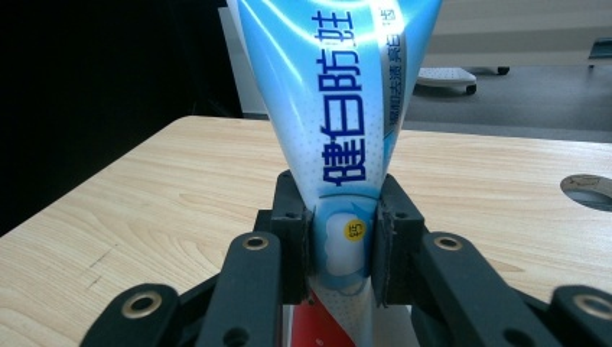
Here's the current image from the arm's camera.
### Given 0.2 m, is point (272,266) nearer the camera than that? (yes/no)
Yes

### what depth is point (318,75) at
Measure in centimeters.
7.6

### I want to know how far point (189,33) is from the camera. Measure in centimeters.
134.8

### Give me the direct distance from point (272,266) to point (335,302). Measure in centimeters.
3.5

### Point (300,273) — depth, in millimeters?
79

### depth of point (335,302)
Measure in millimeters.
89

